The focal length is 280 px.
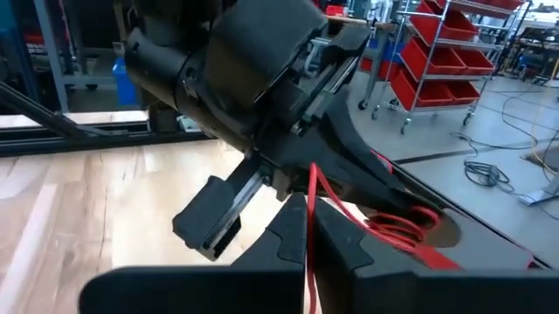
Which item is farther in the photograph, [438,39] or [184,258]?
[438,39]

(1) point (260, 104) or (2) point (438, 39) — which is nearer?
(1) point (260, 104)

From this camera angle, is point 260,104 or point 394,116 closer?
point 260,104

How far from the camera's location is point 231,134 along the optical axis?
0.178 meters

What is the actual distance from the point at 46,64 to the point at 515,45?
619.3 centimetres

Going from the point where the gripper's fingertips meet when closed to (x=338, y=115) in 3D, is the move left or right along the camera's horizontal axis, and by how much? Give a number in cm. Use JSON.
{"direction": "right", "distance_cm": 2.5}

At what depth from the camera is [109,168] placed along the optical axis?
43.8cm

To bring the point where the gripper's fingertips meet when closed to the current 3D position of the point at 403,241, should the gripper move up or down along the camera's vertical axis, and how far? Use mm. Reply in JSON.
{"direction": "down", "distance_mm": 30}

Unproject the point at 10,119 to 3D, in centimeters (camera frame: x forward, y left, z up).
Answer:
(51.9, 50.3, 7.3)

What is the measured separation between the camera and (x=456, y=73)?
2895 millimetres

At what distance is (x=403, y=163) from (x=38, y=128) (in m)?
2.306

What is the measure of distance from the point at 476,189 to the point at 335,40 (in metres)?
2.375

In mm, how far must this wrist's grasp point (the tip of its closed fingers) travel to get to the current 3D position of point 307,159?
56

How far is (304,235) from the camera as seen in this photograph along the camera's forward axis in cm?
7.2

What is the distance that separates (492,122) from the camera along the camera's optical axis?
11.757 feet

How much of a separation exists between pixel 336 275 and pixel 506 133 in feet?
13.631

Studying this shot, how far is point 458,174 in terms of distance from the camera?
2.247 meters

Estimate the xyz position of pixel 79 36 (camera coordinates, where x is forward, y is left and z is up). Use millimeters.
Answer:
(2575, 1852, 1128)

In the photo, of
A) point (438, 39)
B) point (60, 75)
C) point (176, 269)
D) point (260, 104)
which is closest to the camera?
point (176, 269)

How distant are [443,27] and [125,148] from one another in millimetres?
2888

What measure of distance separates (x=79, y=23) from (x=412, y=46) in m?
3.137

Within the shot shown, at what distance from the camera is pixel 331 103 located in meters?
0.172

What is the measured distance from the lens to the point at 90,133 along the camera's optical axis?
475mm

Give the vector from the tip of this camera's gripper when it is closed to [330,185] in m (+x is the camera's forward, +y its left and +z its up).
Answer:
(0.062, -0.020, 0.002)

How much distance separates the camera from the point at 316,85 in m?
0.176

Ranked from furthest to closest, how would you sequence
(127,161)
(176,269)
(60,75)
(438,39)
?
(438,39) → (60,75) → (127,161) → (176,269)

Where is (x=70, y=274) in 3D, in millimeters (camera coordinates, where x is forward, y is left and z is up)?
(275, 207, -114)
